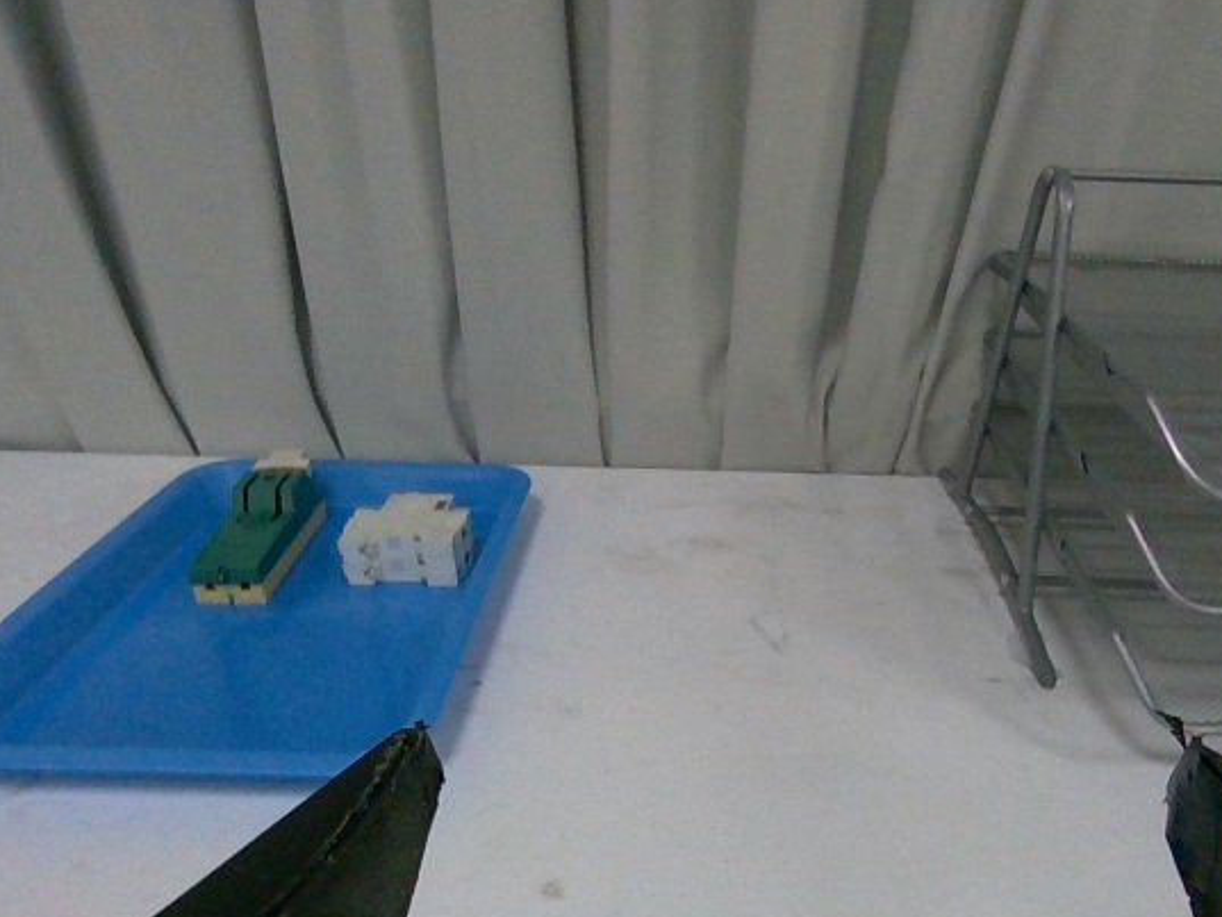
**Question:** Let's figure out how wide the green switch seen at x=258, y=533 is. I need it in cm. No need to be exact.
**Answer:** 5cm

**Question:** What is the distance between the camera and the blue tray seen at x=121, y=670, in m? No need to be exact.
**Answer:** 0.52m

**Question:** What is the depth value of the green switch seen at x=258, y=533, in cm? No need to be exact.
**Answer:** 58cm

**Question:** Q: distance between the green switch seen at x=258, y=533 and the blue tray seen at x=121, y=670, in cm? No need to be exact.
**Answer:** 11cm

